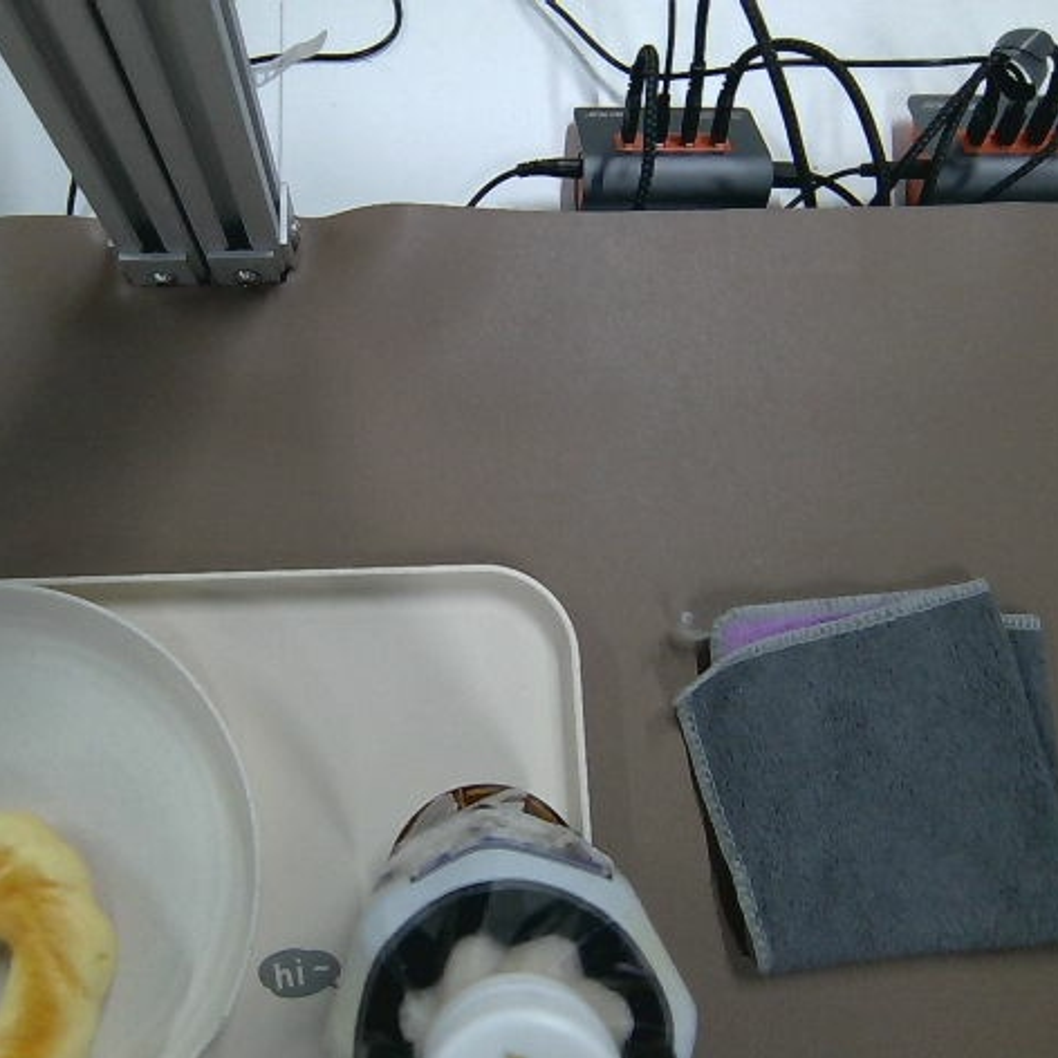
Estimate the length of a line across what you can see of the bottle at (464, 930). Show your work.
True span: about 5.6 cm
Opposite edges: (357, 930), (653, 930)
Apparent span = 653 - 357 = 296 px
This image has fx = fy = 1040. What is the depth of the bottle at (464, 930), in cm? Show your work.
Depth = focal length * true span / apparent span = 1040 * 5.6 / 296 = 19.7 cm
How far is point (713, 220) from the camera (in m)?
0.425
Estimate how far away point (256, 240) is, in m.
0.386
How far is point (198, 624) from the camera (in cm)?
38.8
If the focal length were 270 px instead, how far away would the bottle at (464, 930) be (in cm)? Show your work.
Depth = focal length * true span / apparent span = 270 * 5.6 / 296 = 5.1 cm
